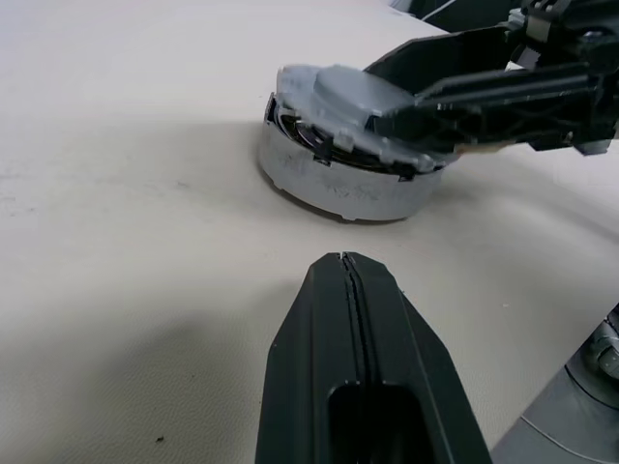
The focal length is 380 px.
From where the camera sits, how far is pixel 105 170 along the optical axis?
151 mm

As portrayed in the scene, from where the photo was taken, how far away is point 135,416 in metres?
0.09

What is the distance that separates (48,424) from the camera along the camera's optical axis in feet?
0.27

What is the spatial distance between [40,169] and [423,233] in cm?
16.1

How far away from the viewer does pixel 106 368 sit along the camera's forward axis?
95 millimetres

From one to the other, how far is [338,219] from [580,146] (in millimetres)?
104

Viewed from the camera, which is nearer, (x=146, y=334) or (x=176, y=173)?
(x=146, y=334)

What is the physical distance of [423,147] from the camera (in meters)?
0.14

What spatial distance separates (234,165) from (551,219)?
0.593ft

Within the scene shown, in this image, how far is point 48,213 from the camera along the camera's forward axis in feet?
0.42

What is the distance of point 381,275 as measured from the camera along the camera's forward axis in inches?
3.12

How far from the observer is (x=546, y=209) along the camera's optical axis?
22.4cm

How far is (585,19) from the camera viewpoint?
0.13m

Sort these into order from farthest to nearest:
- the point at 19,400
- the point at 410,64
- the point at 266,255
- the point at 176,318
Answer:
the point at 410,64
the point at 266,255
the point at 176,318
the point at 19,400

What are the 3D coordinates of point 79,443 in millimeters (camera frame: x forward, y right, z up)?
(82, -50, -46)

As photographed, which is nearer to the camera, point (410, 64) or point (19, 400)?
point (19, 400)

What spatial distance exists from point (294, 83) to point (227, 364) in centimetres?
11.8

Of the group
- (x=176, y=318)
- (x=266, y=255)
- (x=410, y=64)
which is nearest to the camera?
(x=176, y=318)

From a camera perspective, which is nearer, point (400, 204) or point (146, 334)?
point (146, 334)

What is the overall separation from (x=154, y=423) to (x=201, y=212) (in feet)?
0.26

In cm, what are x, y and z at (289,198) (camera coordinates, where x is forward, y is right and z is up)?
(17.1, -0.9, 1.6)

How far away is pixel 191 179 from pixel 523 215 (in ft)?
0.59

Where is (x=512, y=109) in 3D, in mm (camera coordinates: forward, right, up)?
(129, 70, 43)
